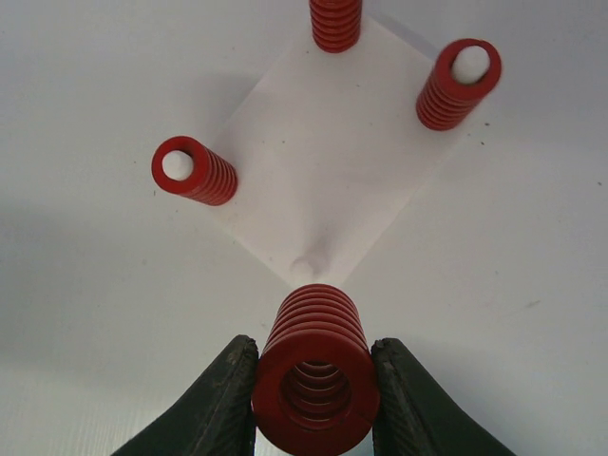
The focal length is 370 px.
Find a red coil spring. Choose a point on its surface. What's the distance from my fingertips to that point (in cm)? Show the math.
Where the fingertips would meet: pixel (307, 357), depth ≈ 9.6 cm
Red coil spring: pixel (212, 184), depth ≈ 20.5 cm
Ahead = object depth - fingertip depth = 20.5 - 9.6 = 10.9 cm
Right of the fingertips ≈ -5.2 cm
Down from the fingertips ≈ -5.8 cm
Distance = √(ahead² + right² + down²) = √(10.9² + (-5.2)² + (-5.8)²) = 13.4 cm
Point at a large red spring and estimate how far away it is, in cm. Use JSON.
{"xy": [336, 18], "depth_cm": 20.5}
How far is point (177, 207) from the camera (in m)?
0.254
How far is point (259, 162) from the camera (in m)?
0.244
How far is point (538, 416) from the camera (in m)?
0.228
